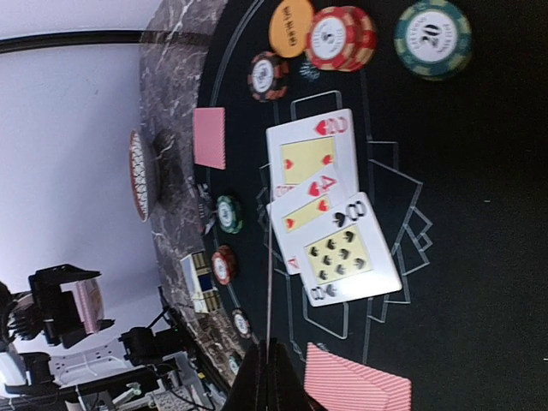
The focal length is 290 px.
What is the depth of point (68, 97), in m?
0.597
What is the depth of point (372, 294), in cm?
17.3
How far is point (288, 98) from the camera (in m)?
0.208
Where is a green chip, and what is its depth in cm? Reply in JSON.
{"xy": [432, 38], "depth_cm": 10.6}
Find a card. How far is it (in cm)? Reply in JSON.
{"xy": [343, 256], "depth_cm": 18.9}
